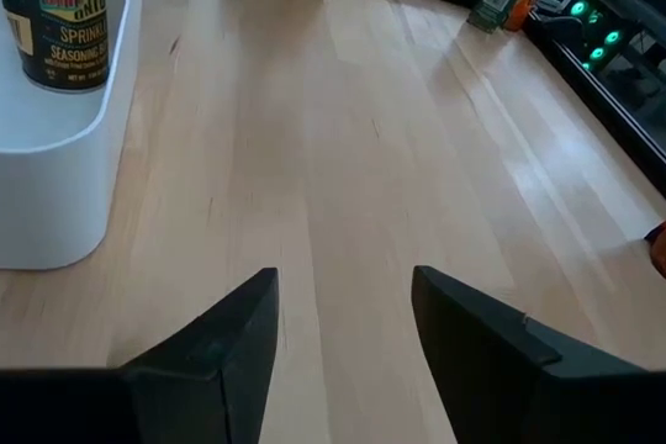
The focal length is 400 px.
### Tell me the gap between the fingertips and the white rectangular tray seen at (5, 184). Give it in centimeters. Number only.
11.8

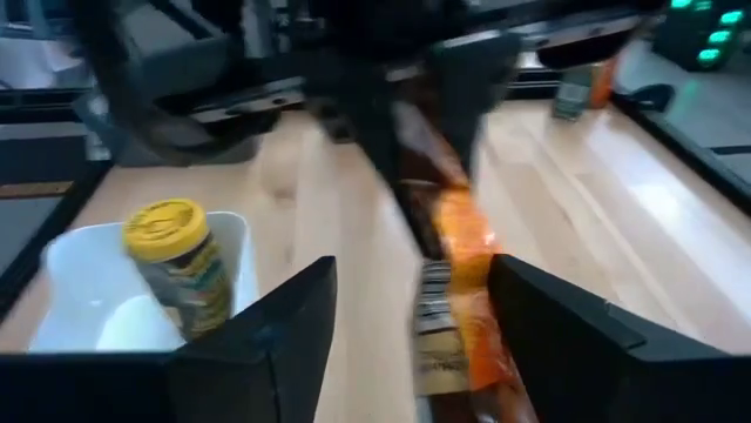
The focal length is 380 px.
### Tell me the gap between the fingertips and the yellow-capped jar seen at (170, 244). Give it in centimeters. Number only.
17.9

